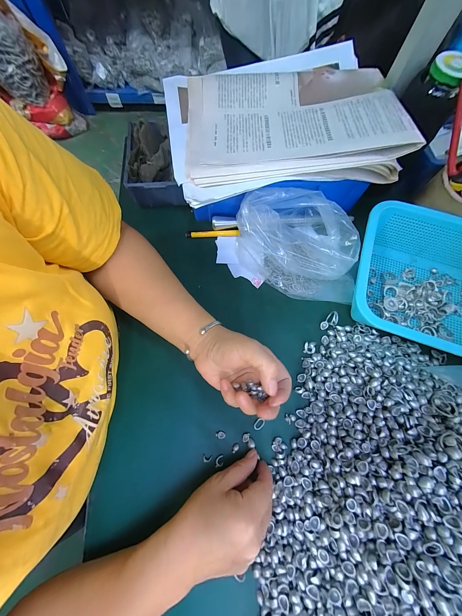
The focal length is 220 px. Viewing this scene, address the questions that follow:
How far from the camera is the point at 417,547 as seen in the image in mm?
206

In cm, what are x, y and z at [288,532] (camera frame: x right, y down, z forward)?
(6.4, 24.9, 25.0)

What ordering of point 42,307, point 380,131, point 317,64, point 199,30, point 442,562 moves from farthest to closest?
point 199,30, point 317,64, point 380,131, point 442,562, point 42,307

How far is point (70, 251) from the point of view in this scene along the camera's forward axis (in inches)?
7.94

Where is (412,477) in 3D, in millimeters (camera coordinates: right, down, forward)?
(176, 164, 218)

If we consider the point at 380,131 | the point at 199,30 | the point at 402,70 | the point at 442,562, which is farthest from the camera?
the point at 199,30

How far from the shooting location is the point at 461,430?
0.785 ft

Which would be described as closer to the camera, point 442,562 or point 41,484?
point 41,484

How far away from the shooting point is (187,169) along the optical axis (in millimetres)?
293

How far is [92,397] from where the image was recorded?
0.213m

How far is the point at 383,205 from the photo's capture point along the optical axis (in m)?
0.311

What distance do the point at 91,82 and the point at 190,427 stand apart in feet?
8.031

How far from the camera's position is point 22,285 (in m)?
0.148

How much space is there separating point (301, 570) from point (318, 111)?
0.548 meters

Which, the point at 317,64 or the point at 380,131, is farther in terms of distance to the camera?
the point at 317,64

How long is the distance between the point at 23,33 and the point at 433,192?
243.1 cm

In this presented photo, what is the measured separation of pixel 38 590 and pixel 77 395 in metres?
0.194

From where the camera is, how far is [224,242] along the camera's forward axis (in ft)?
1.235

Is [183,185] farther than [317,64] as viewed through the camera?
No

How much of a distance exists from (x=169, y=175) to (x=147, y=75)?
6.280 ft

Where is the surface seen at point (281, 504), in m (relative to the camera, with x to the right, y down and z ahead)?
(0.059, 0.228, 0.261)

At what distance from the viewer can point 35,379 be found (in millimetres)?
171

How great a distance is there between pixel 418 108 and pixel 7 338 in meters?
0.505
